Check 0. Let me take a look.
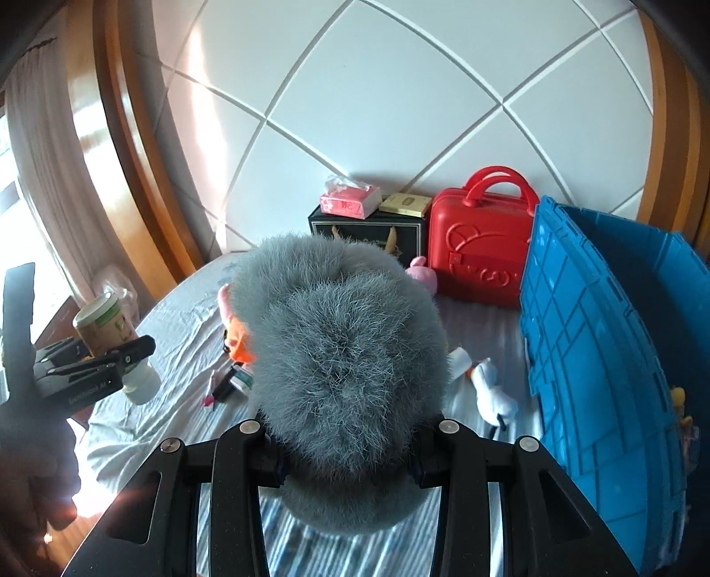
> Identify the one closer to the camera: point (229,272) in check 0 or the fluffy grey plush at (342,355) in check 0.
the fluffy grey plush at (342,355) in check 0
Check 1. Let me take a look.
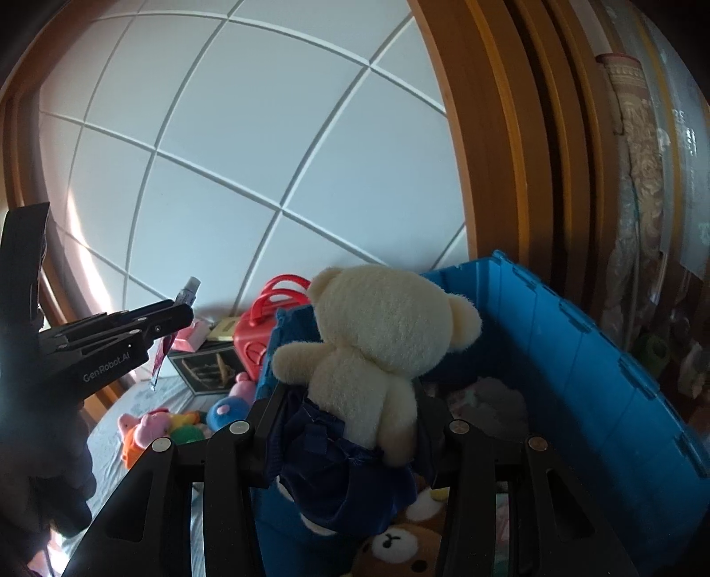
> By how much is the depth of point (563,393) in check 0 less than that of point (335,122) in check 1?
29 cm
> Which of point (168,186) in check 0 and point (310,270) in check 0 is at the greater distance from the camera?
point (168,186) in check 0
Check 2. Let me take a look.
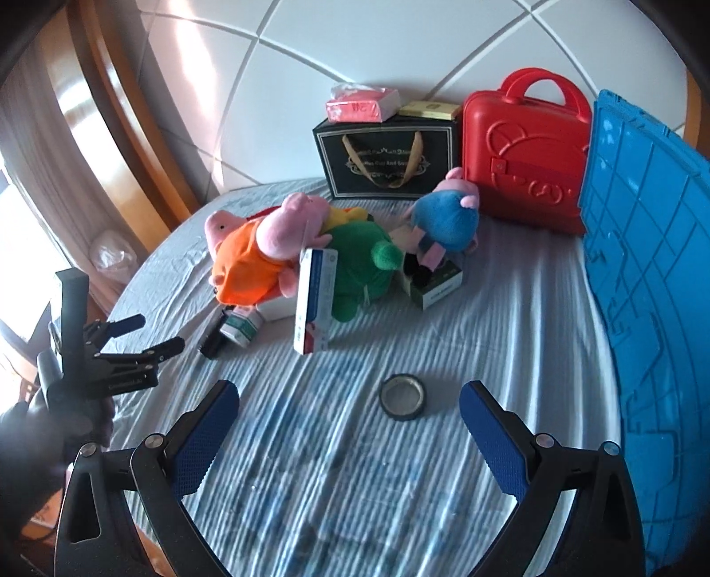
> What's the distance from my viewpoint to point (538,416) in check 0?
36 cm
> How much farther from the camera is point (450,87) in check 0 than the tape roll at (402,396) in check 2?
13 cm
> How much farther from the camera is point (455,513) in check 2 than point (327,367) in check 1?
12 cm
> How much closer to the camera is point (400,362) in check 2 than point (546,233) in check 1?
16 cm
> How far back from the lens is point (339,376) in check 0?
8 cm
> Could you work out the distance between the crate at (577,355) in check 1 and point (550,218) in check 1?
39 cm
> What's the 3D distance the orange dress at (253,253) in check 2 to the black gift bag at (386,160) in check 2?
32 cm
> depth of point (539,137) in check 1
39 cm
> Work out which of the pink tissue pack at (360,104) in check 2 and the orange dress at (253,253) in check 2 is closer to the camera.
the orange dress
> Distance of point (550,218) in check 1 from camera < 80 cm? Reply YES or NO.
YES
